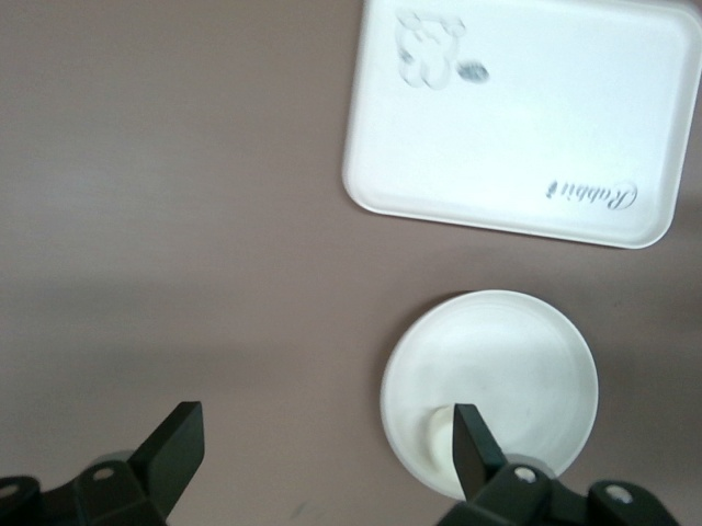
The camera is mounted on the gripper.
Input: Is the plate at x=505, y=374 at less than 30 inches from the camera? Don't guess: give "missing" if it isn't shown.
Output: yep
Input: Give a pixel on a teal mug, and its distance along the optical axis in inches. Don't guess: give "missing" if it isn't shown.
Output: missing
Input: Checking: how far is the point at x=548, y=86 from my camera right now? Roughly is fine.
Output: ~15 inches
